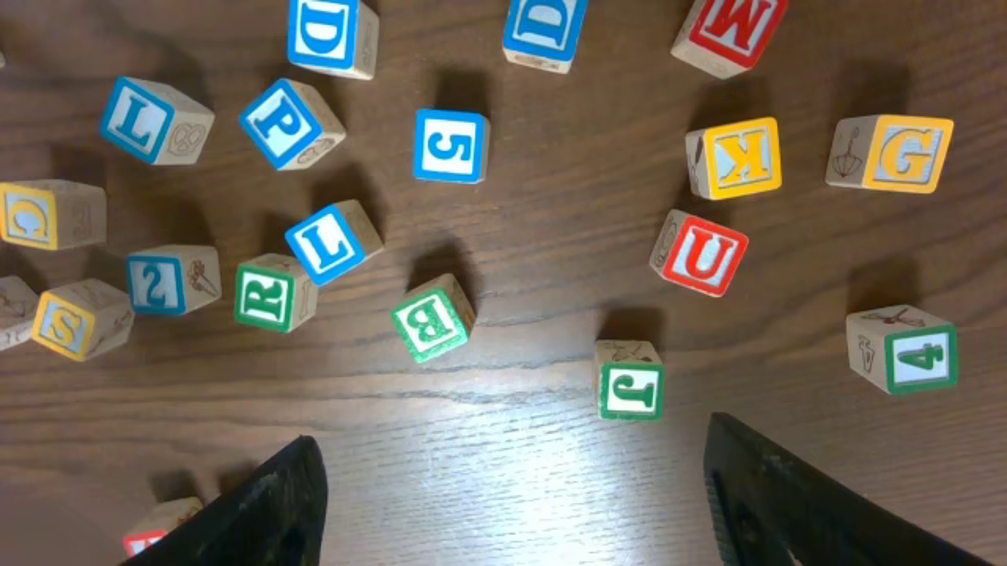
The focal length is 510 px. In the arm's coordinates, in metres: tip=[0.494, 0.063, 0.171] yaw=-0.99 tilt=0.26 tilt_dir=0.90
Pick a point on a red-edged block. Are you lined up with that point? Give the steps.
Red-edged block: at (700, 249)
Where the gripper would land: (527, 285)
Gap right in the picture ≈ 0.078 m
Gap up in the picture ≈ 0.024 m
Picture right, in the arm's axes = (cos(yaw), sin(yaw)) = (cos(-0.99), sin(-0.99)) = (0.549, -0.836)
Picture up, in the arm's axes = (-sin(yaw), cos(yaw)) = (0.836, 0.549)
Move = gap right × picture right + gap up × picture up = 0.078 × (0.549, -0.836) + 0.024 × (0.836, 0.549) = (0.063, -0.052) m
Goal = tip + move = (0.494, 0.063) + (0.063, -0.052) = (0.557, 0.011) m
Length of the move = √(0.063² + (-0.052)²) = 0.082 m
Lined up (within 0.02 m)? 0.082 ≥ 0.02, so no
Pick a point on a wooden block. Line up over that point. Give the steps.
Wooden block: at (900, 332)
Where the gripper would land: (527, 285)
Gap right in the picture ≈ 0.170 m
Gap up in the picture ≈ -0.012 m
Picture right, in the arm's axes = (cos(yaw), sin(yaw)) = (cos(-0.99), sin(-0.99)) = (0.549, -0.836)
Picture up, in the arm's axes = (-sin(yaw), cos(yaw)) = (0.836, 0.549)
Move = gap right × picture right + gap up × picture up = 0.170 × (0.549, -0.836) + (-0.012) × (0.836, 0.549) = (0.083, -0.149) m
Goal = tip + move = (0.494, 0.063) + (0.083, -0.149) = (0.577, -0.086) m
Length of the move = √(0.083² + (-0.149)²) = 0.171 m
Lined up before the move (within 0.02 m)? 0.171 ≥ 0.02, so no
